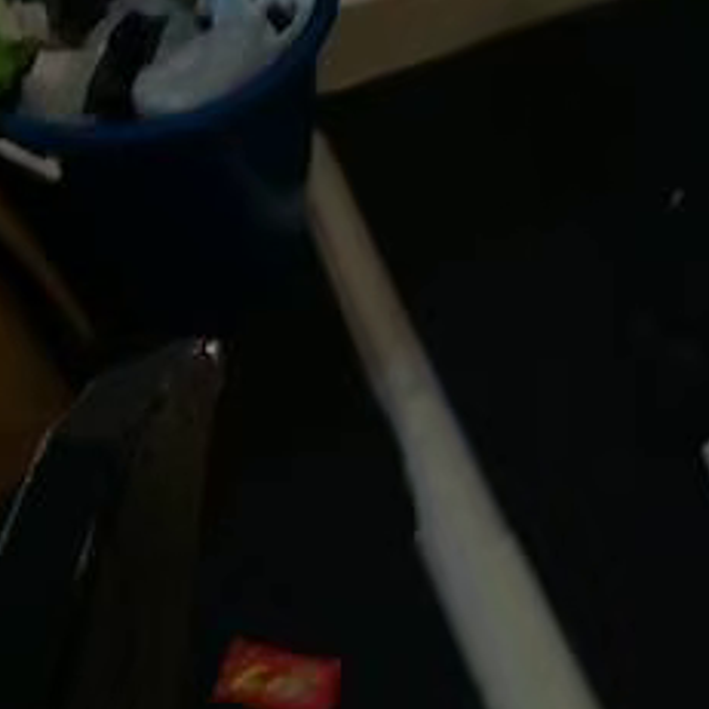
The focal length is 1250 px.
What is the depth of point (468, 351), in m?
1.036
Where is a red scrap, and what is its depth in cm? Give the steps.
Location: (274, 682)
Opposite edges: (218, 666), (340, 696)
Apparent span = √((340 - 218)² + (696 - 666)²) = 126 px
Real span ≈ 9.0 cm
Distance from the camera = focal length · real span / apparent span = 1250 · 9.0 / 126 = 89.3 cm
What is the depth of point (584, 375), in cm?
101.0
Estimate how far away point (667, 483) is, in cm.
94.4
